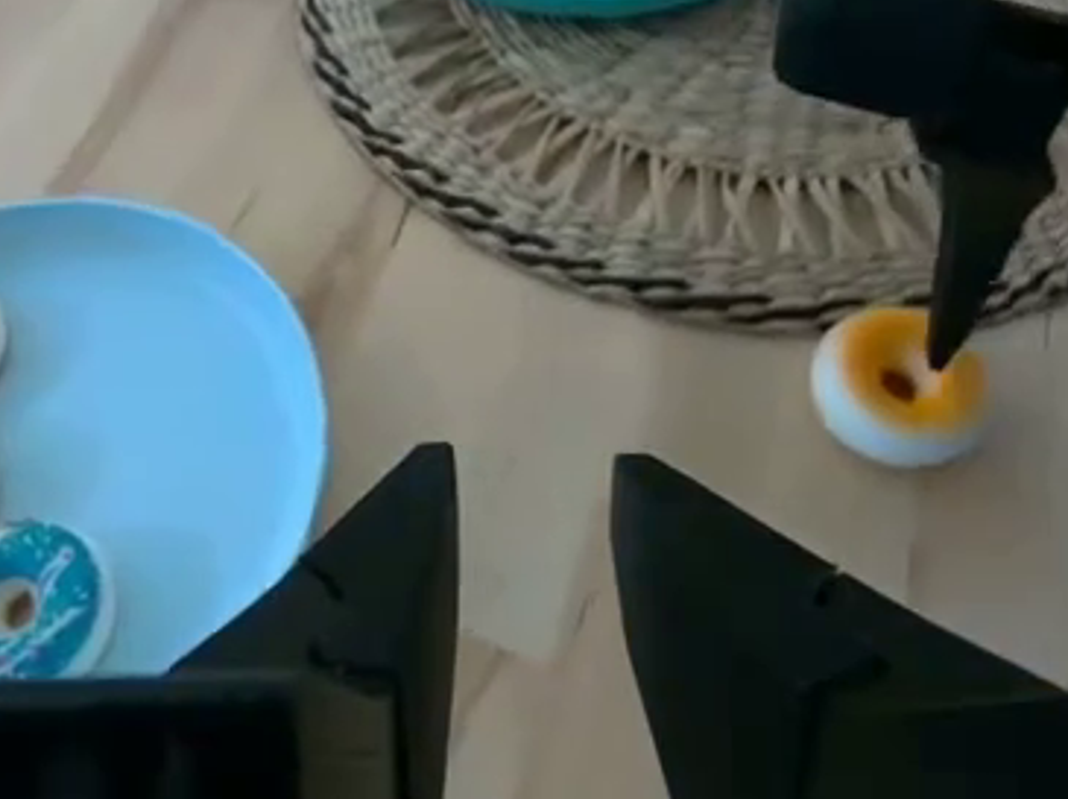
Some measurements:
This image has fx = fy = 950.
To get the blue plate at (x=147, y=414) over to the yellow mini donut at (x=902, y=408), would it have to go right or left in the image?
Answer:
right
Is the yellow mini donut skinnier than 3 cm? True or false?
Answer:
false
